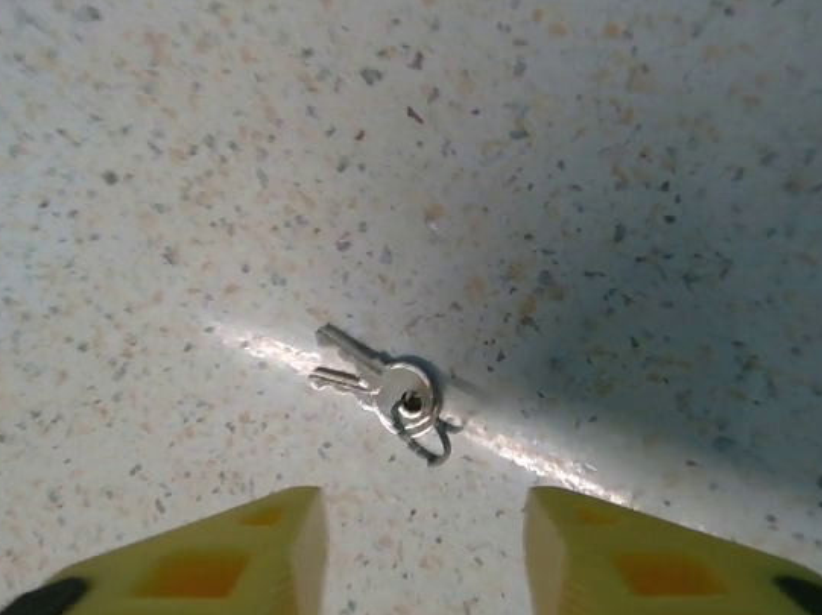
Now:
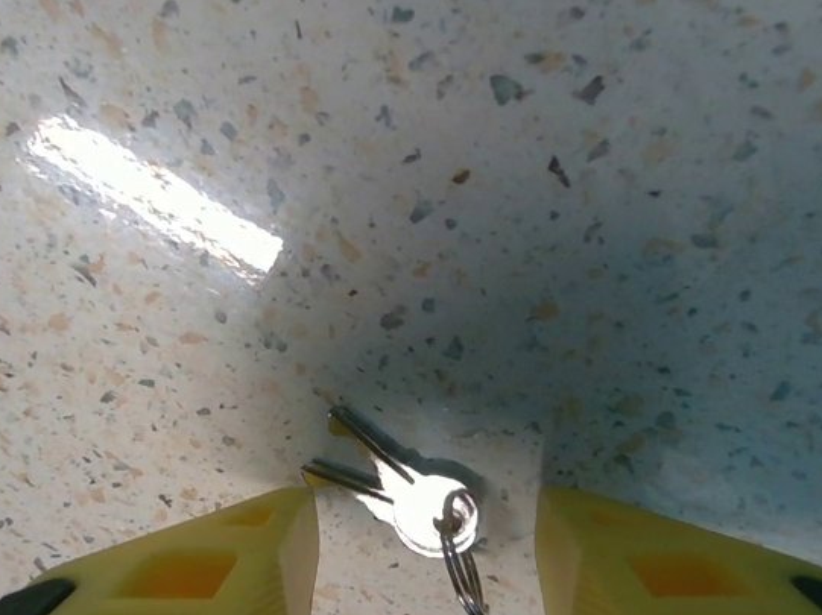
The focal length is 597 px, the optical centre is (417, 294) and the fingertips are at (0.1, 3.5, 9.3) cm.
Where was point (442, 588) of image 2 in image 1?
[432, 477]
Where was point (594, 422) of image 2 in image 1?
[496, 292]
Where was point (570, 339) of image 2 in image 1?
[457, 228]
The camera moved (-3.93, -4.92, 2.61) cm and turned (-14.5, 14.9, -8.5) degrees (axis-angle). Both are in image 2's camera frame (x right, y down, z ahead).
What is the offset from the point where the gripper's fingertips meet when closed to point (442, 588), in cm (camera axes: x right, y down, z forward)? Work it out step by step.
In image 1: (432, 477)
Lens distortion: small
Without the rotation = (432, 477) rotated by (14.5, -14.9, 8.5) degrees = (261, 312)
Shift in y = 312 - 588 = -276 px
Pixels from centre = 312 - 294 = 18 px
Depth = (focal length · move down - pixels from centre · move ahead) / shift = (597 · (-4.92) - 18 · 2.61) / (-276) = (-2937.24 - 46.98) / (-276) = -2984.22 / (-276) = 10.8 cm
Right of the camera = (x - centre x) · depth / focal length = (442 - 417) · 10.8 / 597 = 0.5 cm
Down from the camera = (y - centre y) · depth / focal length = (588 - 294) · 10.8 / 597 = 5.3 cm
Offset = (right, down, depth) - fingertips = (0.5, 5.3, 10.8) - (0.1, 3.5, 9.3) = (0.4, 1.8, 1.5) cm
If I closed now, would that point be between the fingertips? no
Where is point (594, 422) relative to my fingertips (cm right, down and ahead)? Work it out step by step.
In image 1: (496, 292)
Lens distortion: small
Without the rotation = (496, 292) rotated by (14.5, -14.9, 8.5) degrees = (351, 138)
Shift in y = 138 - 422 = -284 px
Pixels from centre = 138 - 294 = -156 px
Depth = (focal length · move down - pixels from centre · move ahead) / shift = (597 · (-4.92) - (-156) · 2.61) / (-284) = (-2937.24 - (-407.16)) / (-284) = -2530.08 / (-284) = 8.9 cm
Right of the camera = (x - centre x) · depth / focal length = (594 - 417) · 8.9 / 597 = 2.6 cm
Down from the camera = (y - centre y) · depth / focal length = (422 - 294) · 8.9 / 597 = 1.9 cm
Offset = (right, down, depth) - fingertips = (2.6, 1.9, 8.9) - (0.1, 3.5, 9.3) = (2.5, -1.6, -0.4) cm
If I closed now, would that point be between the fingertips? maybe
